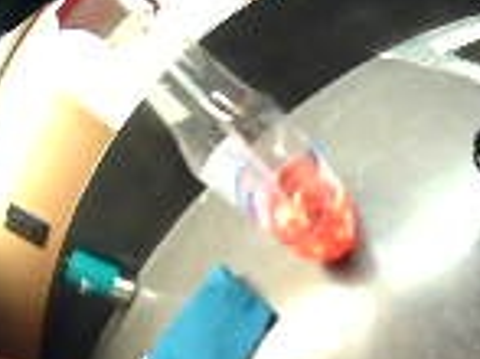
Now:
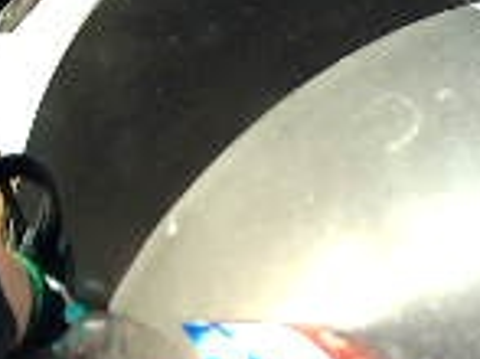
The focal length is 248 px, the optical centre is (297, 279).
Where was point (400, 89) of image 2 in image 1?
[335, 100]
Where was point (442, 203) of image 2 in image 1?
[345, 131]
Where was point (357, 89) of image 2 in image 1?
[316, 106]
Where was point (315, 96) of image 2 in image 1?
[295, 114]
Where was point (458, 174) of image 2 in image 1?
[353, 120]
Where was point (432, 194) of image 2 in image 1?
[341, 130]
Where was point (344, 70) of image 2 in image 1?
[311, 99]
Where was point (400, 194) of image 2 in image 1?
[328, 135]
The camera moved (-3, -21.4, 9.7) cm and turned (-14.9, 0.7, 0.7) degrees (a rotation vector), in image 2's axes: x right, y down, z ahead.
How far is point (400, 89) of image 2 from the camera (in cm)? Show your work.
Same point in image 1: (335, 100)
Lens distortion: too large to triangulate
Depth by eye ≈ 15.9 cm
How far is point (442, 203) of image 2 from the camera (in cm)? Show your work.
Same point in image 1: (345, 131)
Lens distortion: too large to triangulate
Depth by eye ≈ 13.1 cm
